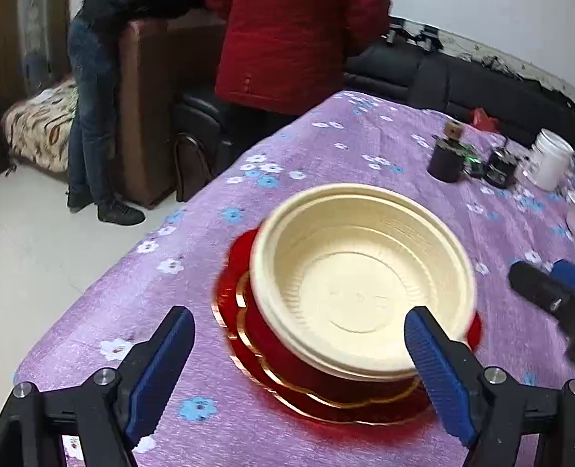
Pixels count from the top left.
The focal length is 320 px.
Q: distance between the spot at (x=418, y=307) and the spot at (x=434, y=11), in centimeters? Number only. 182.6
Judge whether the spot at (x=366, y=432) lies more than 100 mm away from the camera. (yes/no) yes
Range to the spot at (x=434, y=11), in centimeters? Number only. 126.4
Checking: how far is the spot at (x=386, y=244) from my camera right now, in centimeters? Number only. 24.8
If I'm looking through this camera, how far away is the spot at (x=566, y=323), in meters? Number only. 0.105
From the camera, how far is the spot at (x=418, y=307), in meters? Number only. 0.108
